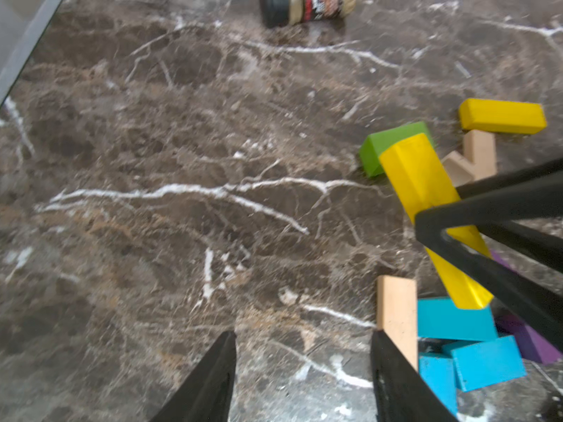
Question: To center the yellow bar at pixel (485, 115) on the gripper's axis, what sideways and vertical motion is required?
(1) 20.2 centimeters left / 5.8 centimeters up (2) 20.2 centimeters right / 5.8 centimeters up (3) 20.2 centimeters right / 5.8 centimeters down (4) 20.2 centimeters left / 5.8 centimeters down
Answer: (2) 20.2 centimeters right / 5.8 centimeters up

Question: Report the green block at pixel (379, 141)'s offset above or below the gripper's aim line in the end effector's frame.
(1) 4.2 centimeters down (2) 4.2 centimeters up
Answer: (2) 4.2 centimeters up

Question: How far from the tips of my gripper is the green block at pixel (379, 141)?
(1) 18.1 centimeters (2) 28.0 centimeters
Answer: (1) 18.1 centimeters

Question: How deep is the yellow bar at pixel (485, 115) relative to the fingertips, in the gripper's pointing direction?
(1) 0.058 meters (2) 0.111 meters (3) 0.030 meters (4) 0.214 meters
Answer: (4) 0.214 meters

